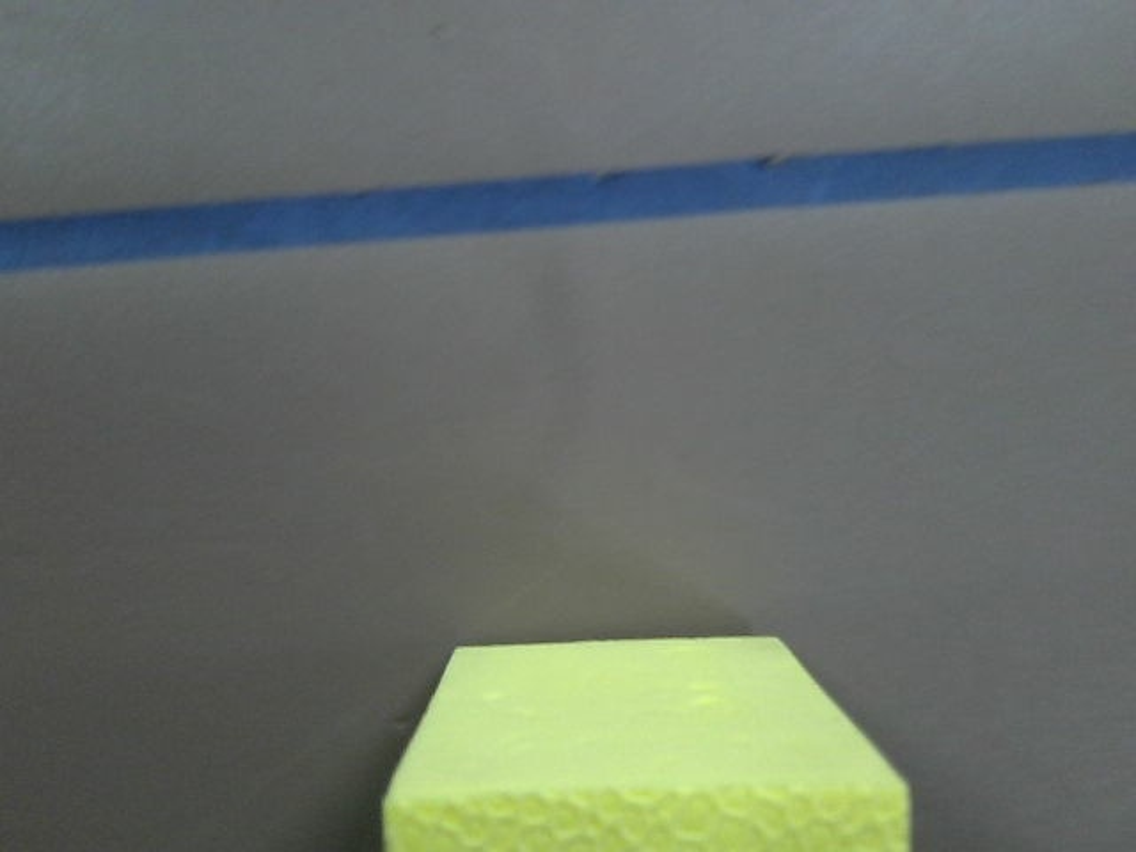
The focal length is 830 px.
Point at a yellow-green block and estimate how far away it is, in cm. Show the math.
Position in the image: (641, 744)
Opposite edges: (410, 744), (870, 744)
Apparent size = 870 − 410 = 460 px
Actual size ≈ 6.6 cm
Depth = focal length × actual size ÷ apparent size = 830 × 6.6 ÷ 460 = 11.9 cm
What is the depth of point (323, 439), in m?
0.173
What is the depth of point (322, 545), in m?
0.173
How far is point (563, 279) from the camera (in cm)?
17.2
